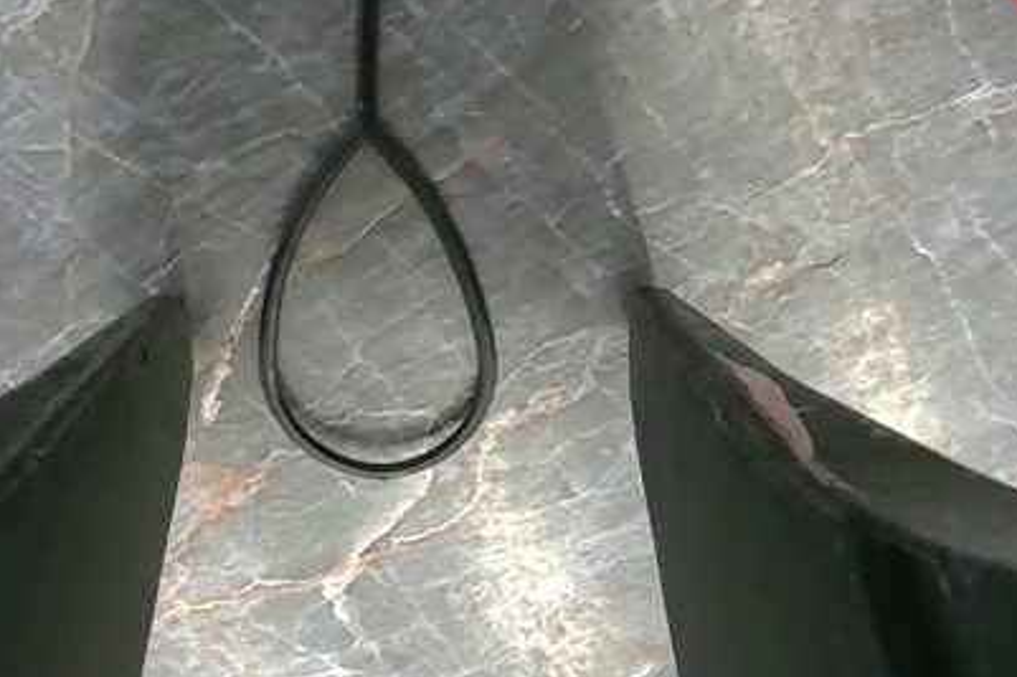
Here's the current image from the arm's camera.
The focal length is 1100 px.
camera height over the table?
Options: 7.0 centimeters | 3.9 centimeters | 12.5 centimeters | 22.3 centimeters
12.5 centimeters
